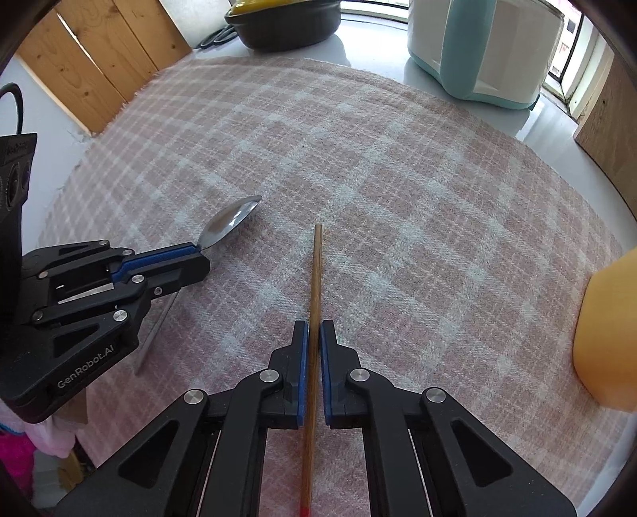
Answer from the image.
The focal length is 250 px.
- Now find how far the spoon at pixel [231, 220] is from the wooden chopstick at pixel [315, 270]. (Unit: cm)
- Approx. 5.9 centimeters
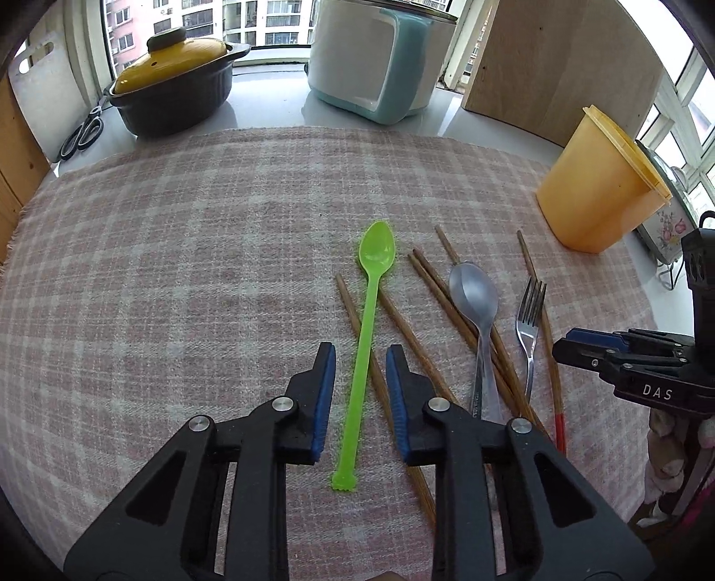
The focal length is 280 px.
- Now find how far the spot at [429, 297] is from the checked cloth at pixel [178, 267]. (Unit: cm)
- Approx. 17.6 centimeters
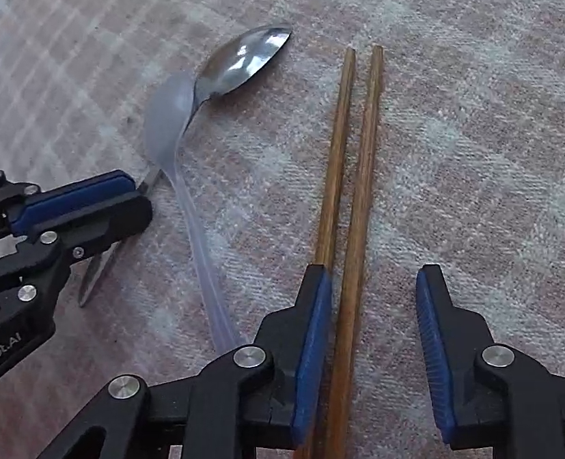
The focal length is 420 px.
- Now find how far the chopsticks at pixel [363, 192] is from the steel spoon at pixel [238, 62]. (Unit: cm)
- Approx. 8.1 centimeters
